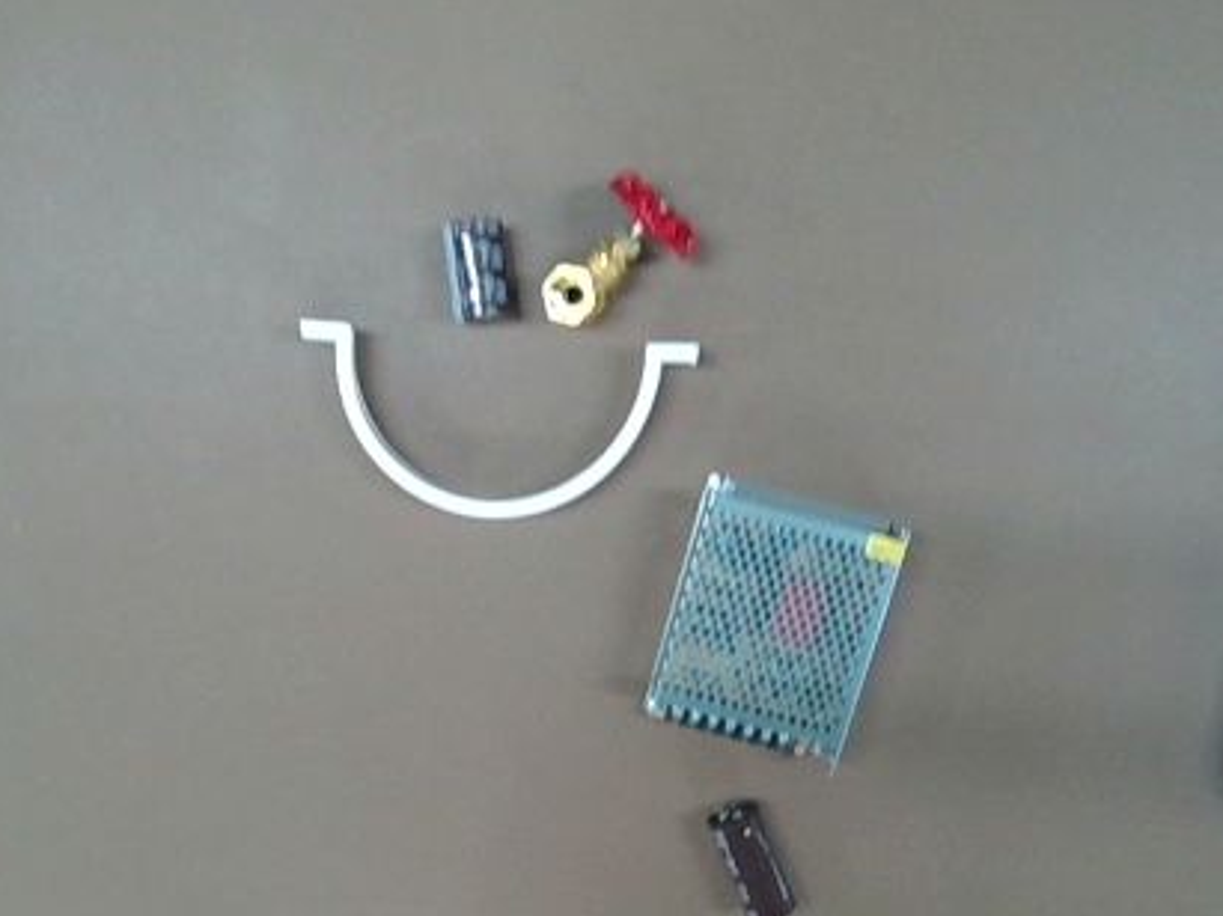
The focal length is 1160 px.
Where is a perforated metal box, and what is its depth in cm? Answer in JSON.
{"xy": [784, 587], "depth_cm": 57.7}
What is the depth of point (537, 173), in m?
0.57
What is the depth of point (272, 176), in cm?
58.0
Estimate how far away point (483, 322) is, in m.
0.59
